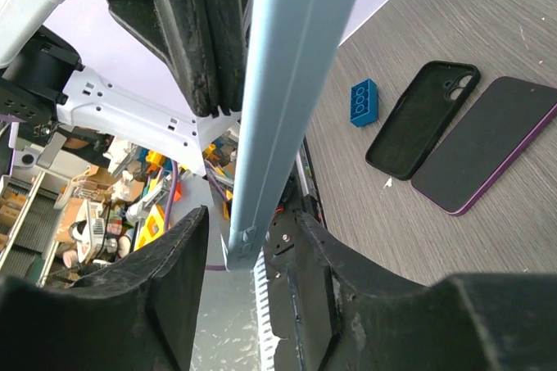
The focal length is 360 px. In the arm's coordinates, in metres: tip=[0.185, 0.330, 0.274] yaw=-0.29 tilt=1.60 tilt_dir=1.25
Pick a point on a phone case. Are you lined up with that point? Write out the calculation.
Phone case: pixel (432, 100)
Going straight down, the gripper lands at: (485, 345)
Offset right in the picture ≈ 0.053 m, after correcting for the viewing angle (in raw pixels, the point is left of the landing spot)
Offset up in the picture ≈ 0.261 m
Picture right, in the arm's axes = (cos(yaw), sin(yaw)) = (cos(-0.29), sin(-0.29)) = (0.958, -0.286)
Picture up, in the arm's axes = (-sin(yaw), cos(yaw)) = (0.286, 0.958)
Move = offset right × picture right + offset up × picture up = 0.053 × (0.958, -0.286) + 0.261 × (0.286, 0.958) = (0.125, 0.235) m
New position = tip + move = (0.185, 0.330) + (0.125, 0.235) = (0.310, 0.565) m
Length of the move = √(0.125² + 0.235²) = 0.266 m
Lined up (within 0.02 m)? 0.266 ≥ 0.02, so no
